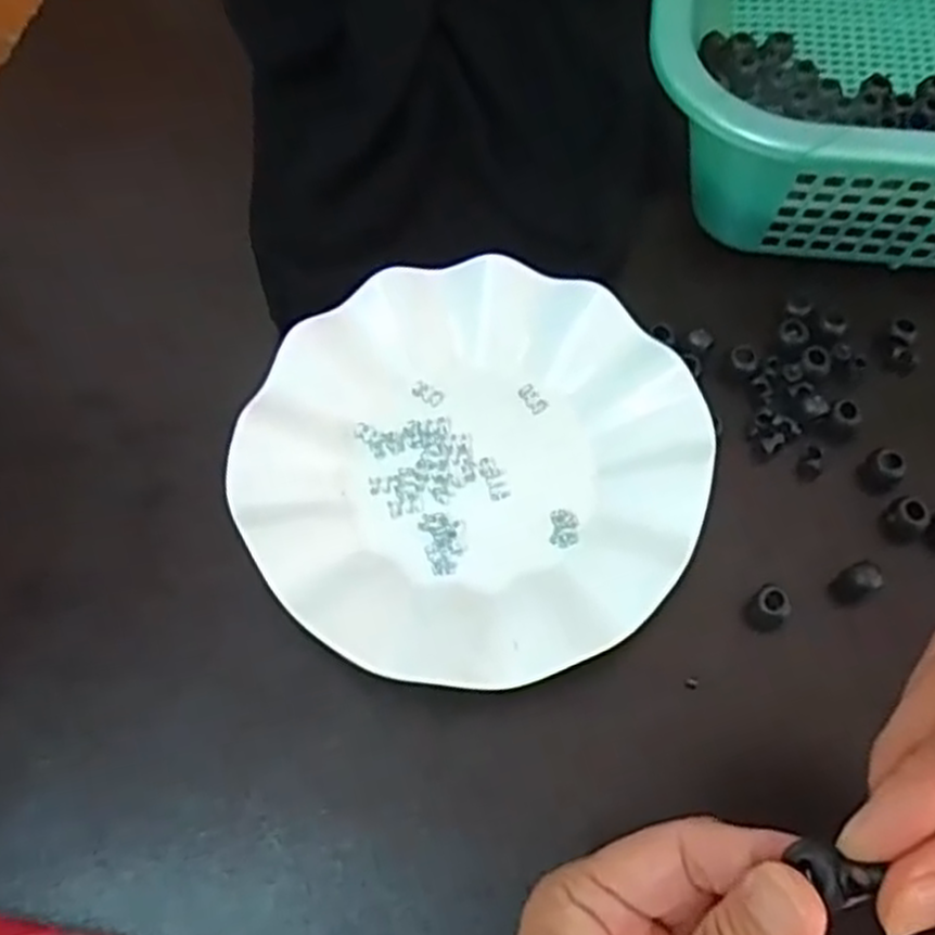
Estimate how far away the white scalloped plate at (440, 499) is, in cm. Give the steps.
Endpoints: (225, 473), (712, 473)
Physical size ≈ 20.2 cm
Size in pixels = 712 − 225 = 487 px
Focal length ≈ 860 px
Depth = focal length × physical size / size in pixels = 860 × 20.2 / 487 = 35.7 cm
